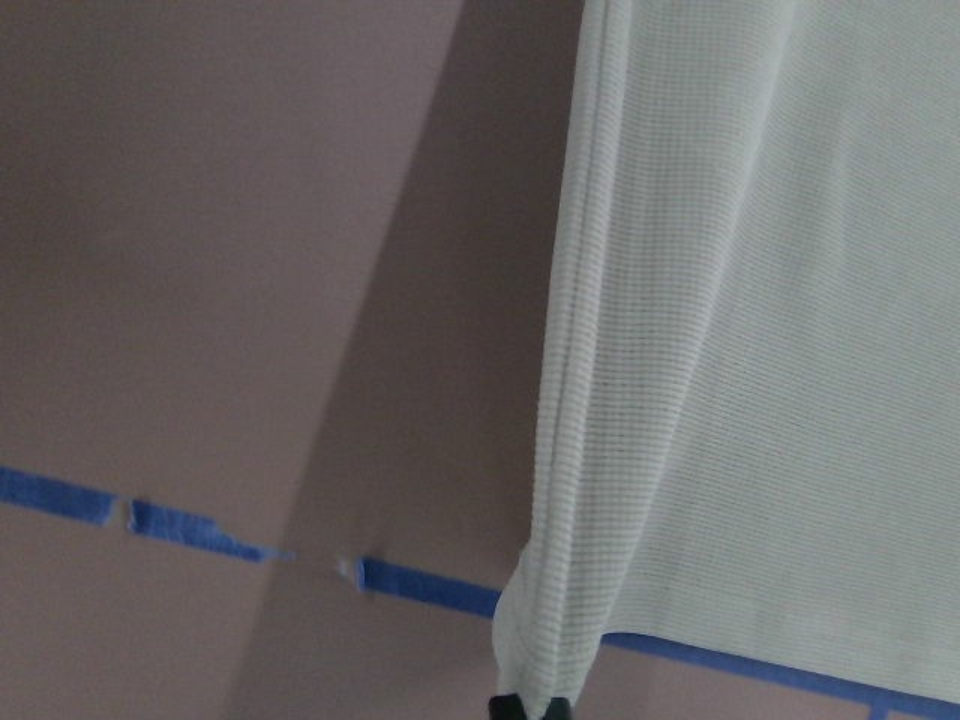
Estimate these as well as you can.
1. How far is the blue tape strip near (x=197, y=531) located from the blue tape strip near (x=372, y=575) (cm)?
5.6 cm
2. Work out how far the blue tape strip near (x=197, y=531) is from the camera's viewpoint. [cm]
21.1 cm
